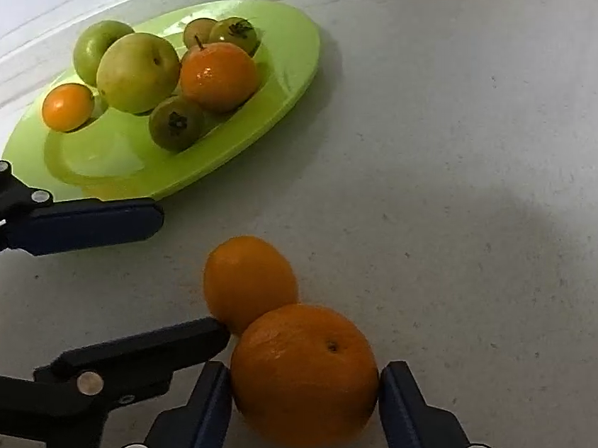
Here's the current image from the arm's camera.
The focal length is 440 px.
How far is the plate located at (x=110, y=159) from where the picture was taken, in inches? The camera is 9.1 in from the plate located at (x=110, y=159).
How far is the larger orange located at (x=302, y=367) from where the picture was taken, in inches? The camera is 4.1 in from the larger orange located at (x=302, y=367).
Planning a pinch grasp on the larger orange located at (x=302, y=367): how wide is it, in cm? Approximately 3.8 cm.
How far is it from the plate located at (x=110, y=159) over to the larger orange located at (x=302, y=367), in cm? About 18.8 cm.
